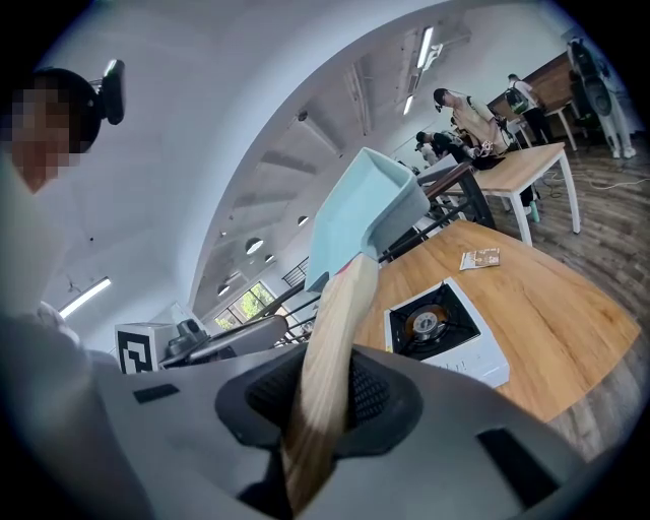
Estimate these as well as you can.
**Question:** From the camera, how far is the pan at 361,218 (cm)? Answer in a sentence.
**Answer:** The z-distance from the camera to the pan at 361,218 is 19.0 centimetres.

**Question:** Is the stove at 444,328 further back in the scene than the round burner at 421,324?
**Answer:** No

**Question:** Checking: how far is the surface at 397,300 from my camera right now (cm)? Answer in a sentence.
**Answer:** From the viewpoint of this photo, the surface at 397,300 is 64.2 centimetres away.

